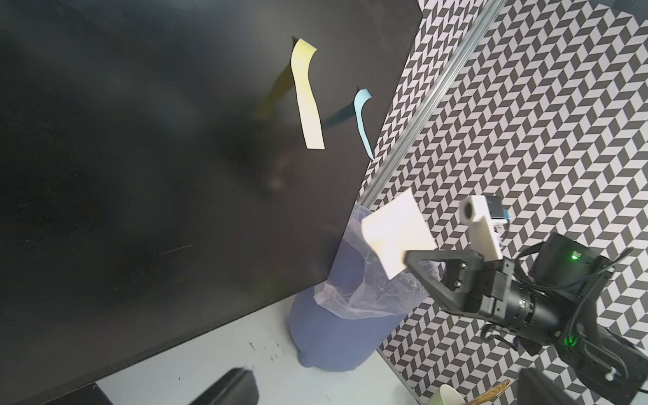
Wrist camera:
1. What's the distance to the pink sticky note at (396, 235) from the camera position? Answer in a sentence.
It's roughly 0.301 m from the lens.
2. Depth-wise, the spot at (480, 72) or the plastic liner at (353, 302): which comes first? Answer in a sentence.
The closer one is the plastic liner at (353, 302).
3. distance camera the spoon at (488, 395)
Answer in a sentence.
The camera is 0.518 m from the spoon at (488, 395).
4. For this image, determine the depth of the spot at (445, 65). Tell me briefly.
Approximately 0.696 m.
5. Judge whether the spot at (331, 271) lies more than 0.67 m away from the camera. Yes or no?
No
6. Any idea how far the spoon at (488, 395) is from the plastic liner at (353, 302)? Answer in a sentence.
They're about 0.371 m apart.
